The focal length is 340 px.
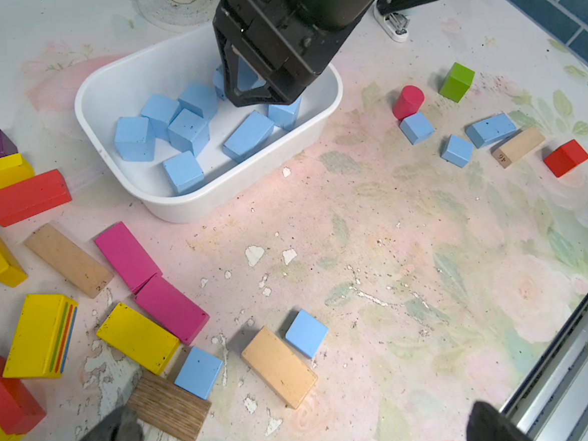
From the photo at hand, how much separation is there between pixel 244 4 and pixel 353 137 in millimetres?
253

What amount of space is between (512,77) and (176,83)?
49.5cm

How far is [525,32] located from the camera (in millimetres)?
567

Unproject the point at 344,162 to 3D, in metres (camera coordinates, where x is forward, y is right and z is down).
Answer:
(0.395, 0.060, -0.063)

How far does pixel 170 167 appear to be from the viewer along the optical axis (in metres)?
0.324

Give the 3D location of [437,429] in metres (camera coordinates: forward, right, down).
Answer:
(0.294, 0.127, 0.172)

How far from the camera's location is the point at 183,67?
360 mm

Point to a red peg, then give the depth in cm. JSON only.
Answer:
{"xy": [408, 101], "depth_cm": 40.7}

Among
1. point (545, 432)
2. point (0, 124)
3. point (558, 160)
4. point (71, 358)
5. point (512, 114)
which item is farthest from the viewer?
point (512, 114)

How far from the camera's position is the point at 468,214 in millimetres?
391

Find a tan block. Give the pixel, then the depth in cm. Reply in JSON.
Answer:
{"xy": [278, 367], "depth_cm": 27.0}

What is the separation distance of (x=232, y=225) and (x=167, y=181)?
7.9 cm

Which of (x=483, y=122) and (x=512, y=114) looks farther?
(x=512, y=114)

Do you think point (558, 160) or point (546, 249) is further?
point (558, 160)

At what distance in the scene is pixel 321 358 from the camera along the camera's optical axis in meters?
0.304

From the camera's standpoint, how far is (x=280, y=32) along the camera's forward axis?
0.590ft

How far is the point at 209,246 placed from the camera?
1.091 feet

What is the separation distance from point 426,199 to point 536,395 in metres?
0.208

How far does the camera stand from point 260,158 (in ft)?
1.012
